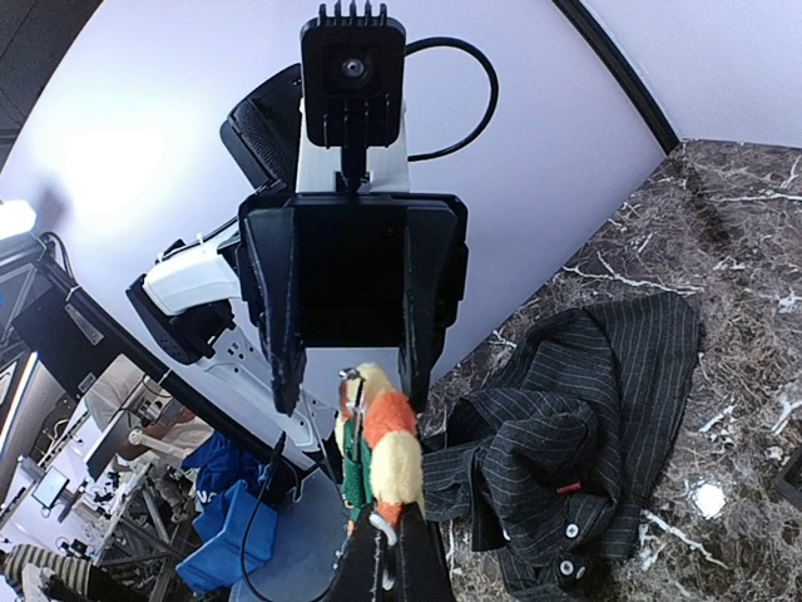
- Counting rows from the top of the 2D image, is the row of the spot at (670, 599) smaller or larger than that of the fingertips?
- The row number is larger for the spot at (670, 599).
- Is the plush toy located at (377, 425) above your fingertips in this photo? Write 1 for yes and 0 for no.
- 1.
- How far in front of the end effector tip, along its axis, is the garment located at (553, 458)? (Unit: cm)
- It's 16.9 cm.
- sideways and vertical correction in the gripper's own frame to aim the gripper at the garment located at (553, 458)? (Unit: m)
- The gripper should go 0.131 m to the right and 0.163 m down.
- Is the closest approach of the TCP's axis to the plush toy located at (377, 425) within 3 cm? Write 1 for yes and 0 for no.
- 1
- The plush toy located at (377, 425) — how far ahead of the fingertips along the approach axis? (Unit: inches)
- About 0.7 in.
